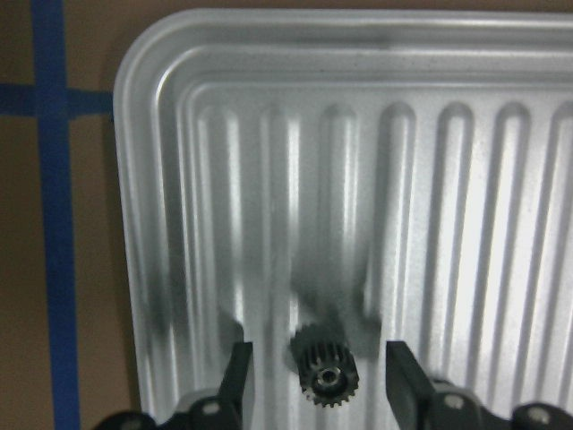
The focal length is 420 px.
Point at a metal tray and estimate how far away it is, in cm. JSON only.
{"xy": [361, 167], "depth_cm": 14.9}
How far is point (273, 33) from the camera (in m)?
0.135
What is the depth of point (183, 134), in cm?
14.2
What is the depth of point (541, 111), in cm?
14.8
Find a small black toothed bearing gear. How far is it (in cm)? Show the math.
Position in the image: (320, 353)
Edge pixels: (299, 372), (353, 357)
Size in pixels = sqrt((353 - 299)^2 + (372 - 357)^2) = 56 px
Physical size: about 2.1 cm
Distance = focal length * physical size / size in pixels = 420 * 2.1 / 56 = 15.8 cm
